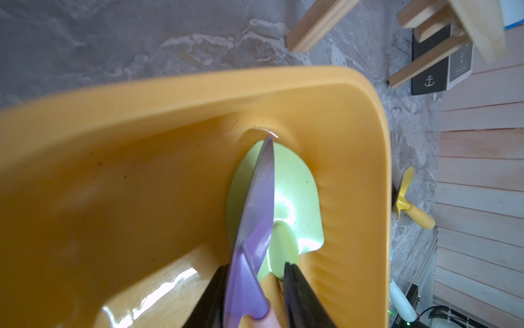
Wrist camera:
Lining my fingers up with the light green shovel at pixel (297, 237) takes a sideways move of 3.0 cm right.
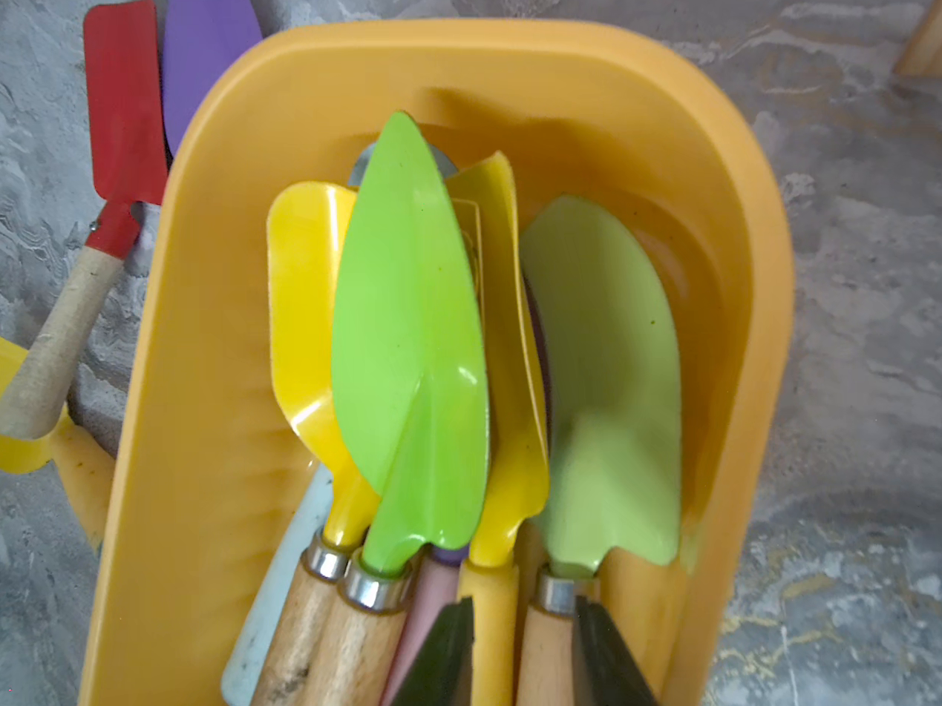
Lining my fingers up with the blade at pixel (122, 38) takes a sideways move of 20.3 cm left.
